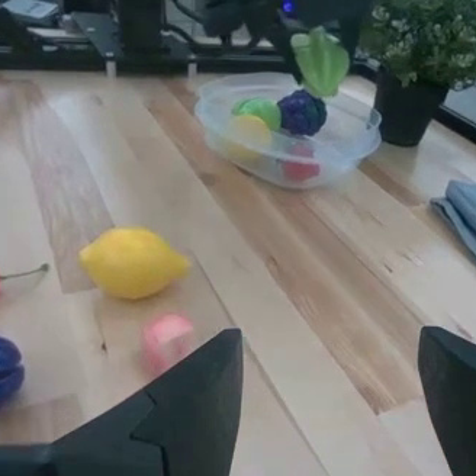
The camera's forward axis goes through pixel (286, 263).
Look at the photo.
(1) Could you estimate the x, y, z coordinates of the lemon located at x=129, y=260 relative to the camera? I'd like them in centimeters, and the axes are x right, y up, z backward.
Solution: (-9.0, 0.2, -26.9)
